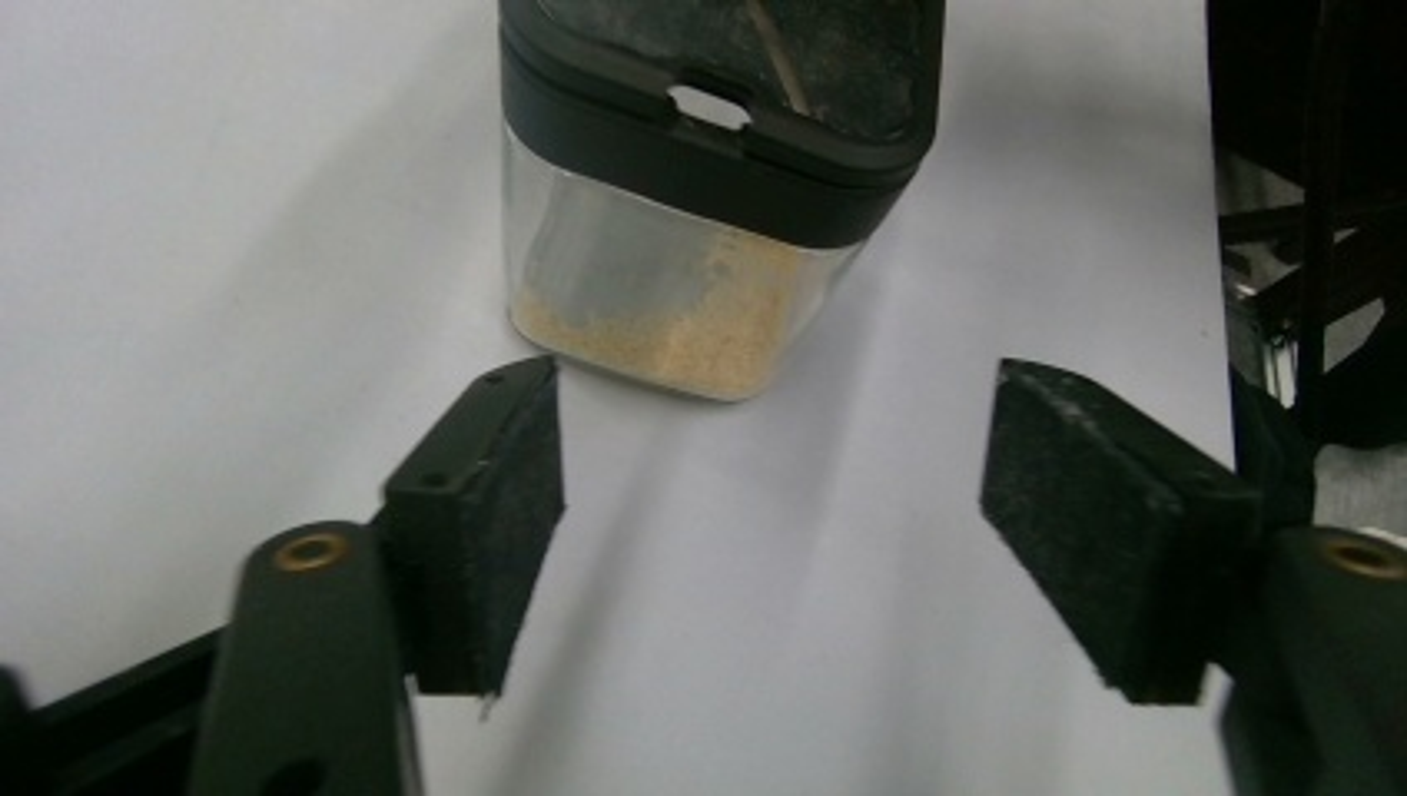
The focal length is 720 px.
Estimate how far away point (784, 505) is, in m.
0.18
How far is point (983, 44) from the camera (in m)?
0.28
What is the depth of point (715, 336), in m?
0.16
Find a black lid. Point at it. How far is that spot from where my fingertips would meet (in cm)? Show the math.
Where the fingertips would meet: pixel (767, 410), depth: about 11.2 cm
Black lid: pixel (824, 64), depth: about 12.3 cm
Ahead = object depth - fingertip depth = 12.3 - 11.2 = 1.1 cm
Right of the fingertips: about 1.1 cm
Down from the fingertips: about -5.9 cm
Total distance = sqrt(ahead^2 + right^2 + down^2) = sqrt(1.1^2 + 1.1^2 + (-5.9)^2) = 6.1 cm
